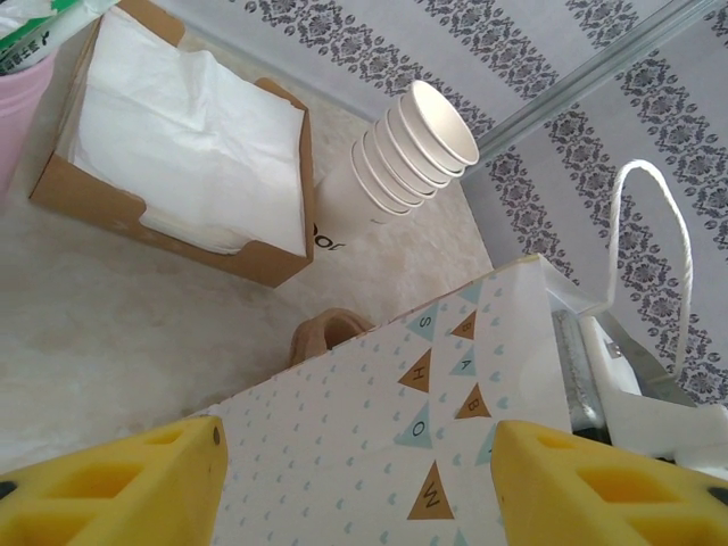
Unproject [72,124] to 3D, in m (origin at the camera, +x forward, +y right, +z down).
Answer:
(0.290, -0.186, -0.100)

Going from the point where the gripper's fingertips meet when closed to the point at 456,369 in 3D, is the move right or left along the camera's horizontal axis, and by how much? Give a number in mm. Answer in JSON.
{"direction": "right", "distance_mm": 33}

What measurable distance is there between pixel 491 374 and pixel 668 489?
0.074 meters

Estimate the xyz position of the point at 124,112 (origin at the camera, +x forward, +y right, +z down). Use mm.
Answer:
(327, -171, -121)

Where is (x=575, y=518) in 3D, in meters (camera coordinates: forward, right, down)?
(0.061, 0.030, 0.033)

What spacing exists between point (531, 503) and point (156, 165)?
33.1 centimetres

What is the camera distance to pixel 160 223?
0.328m

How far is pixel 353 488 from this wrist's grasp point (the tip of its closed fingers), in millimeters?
69

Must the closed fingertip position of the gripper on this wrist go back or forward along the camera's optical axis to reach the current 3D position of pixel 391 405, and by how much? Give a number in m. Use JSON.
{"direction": "forward", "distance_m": 0.068}

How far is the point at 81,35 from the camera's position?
14.79 inches

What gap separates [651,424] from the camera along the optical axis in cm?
11.8

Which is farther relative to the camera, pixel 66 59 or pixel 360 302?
pixel 360 302

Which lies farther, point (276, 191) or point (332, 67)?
point (332, 67)

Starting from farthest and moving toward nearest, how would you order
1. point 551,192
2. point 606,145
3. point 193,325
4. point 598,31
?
point 551,192 > point 606,145 > point 598,31 > point 193,325

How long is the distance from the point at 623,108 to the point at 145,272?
793 mm

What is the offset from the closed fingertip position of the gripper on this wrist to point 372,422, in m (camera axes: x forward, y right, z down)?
(0.070, 0.005, 0.019)

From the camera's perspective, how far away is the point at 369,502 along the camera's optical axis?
0.470 ft

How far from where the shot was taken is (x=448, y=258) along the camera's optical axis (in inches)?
27.86

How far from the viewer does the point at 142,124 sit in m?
0.335

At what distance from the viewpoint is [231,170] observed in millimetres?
385

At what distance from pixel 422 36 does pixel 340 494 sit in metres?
0.657

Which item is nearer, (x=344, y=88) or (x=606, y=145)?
(x=344, y=88)

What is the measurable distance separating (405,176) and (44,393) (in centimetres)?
30.4

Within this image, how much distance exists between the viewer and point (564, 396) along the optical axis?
0.397 feet

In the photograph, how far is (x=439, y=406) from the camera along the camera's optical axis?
5.74 inches

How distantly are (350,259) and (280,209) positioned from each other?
142mm

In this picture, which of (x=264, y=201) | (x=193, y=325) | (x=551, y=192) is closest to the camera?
(x=193, y=325)
